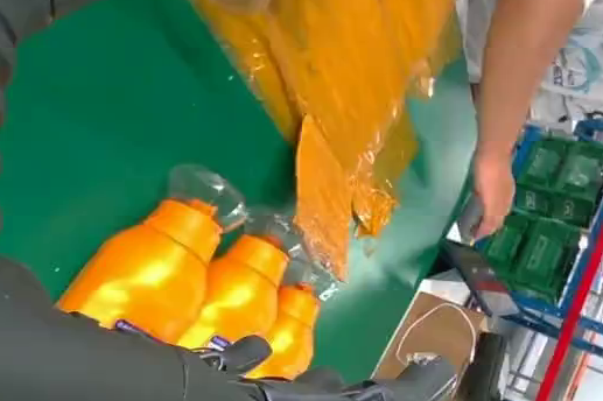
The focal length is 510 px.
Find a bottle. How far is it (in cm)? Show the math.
Pixel: (138, 287)
Edge pixels: (125, 230), (204, 295)
Apparent size = sqrt((204 - 125)^2 + (295 - 230)^2) = 102 px
Physical size ≈ 6.8 cm
Depth = focal length * physical size / apparent size = 510 * 6.8 / 102 = 34.0 cm
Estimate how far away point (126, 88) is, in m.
0.327
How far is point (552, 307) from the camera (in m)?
2.532
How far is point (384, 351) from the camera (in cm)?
81.7
